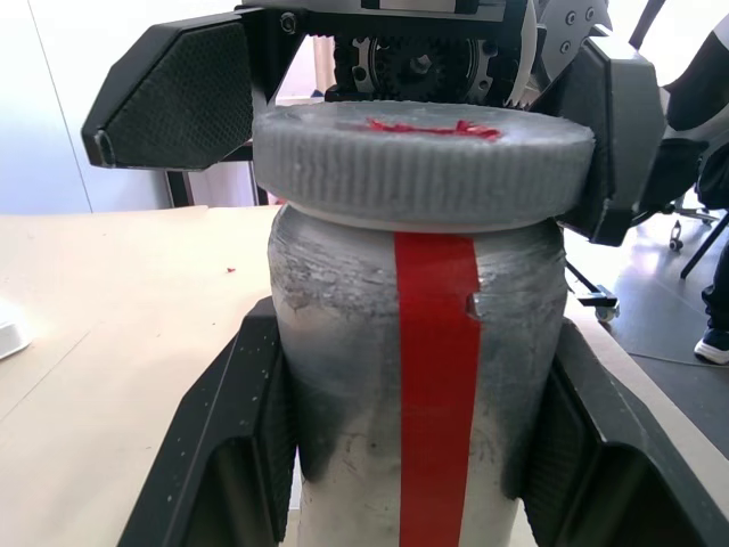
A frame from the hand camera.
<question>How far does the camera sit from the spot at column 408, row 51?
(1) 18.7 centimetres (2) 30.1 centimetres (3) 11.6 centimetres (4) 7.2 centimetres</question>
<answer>3</answer>
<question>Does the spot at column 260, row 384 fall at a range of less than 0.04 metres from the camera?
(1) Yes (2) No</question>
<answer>2</answer>
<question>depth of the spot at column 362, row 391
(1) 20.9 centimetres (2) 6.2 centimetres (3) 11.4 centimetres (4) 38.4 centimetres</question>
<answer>2</answer>
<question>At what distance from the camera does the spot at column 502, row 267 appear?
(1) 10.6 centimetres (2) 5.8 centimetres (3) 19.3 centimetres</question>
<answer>2</answer>
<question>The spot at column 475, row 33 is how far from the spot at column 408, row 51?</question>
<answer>1.7 centimetres</answer>
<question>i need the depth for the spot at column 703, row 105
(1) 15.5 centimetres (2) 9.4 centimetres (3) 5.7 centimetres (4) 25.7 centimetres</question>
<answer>4</answer>
